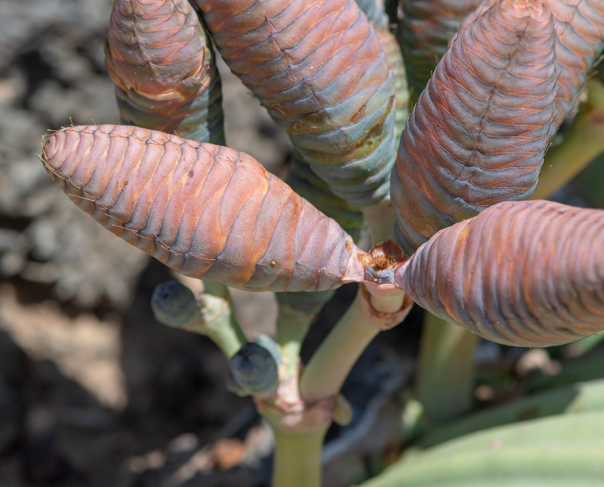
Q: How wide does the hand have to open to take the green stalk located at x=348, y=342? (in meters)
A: My estimate is 0.007 m.
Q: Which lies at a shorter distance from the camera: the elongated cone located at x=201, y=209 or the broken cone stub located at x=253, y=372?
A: The elongated cone is in front.
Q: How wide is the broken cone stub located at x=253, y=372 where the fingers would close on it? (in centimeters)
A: It's about 1.0 cm across.
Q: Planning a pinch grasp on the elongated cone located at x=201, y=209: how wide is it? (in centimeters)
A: 2.0 cm or so.
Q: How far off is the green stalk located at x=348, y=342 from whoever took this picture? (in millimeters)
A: 158 mm, roughly.
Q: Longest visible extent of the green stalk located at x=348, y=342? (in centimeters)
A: Best guess, 2.7 cm.
